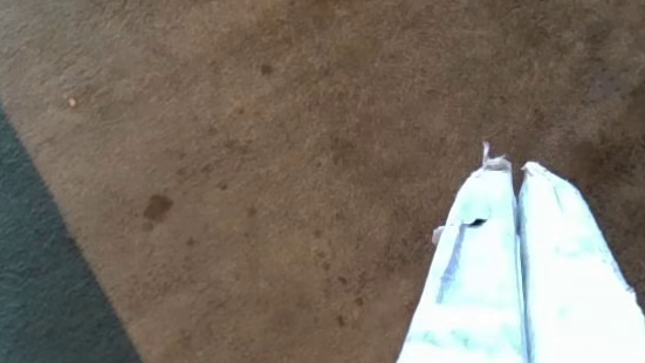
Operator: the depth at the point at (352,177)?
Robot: The point at (352,177) sits about 59.1 cm away.
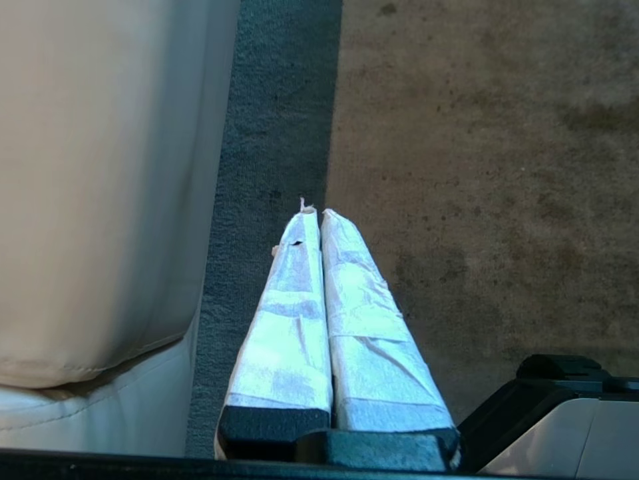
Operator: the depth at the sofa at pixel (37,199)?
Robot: The sofa at pixel (37,199) sits about 17.9 cm away.
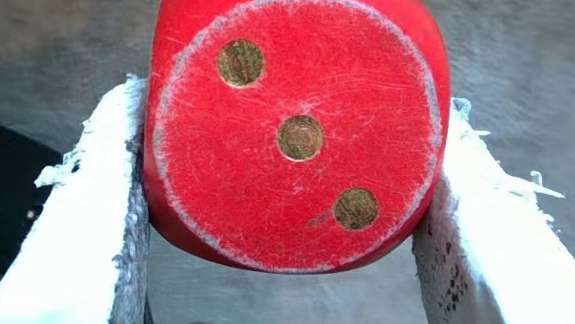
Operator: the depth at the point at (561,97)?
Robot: The point at (561,97) sits about 56.0 cm away.
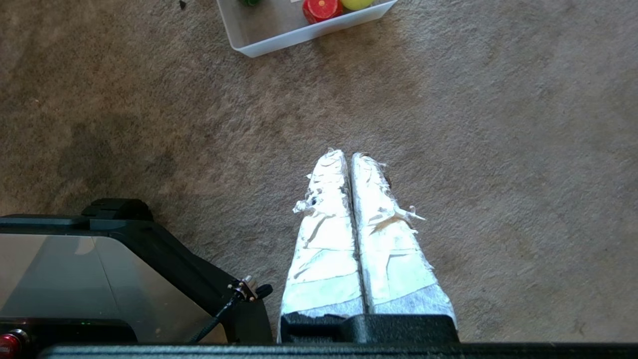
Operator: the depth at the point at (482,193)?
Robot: The point at (482,193) sits about 58.0 cm away.
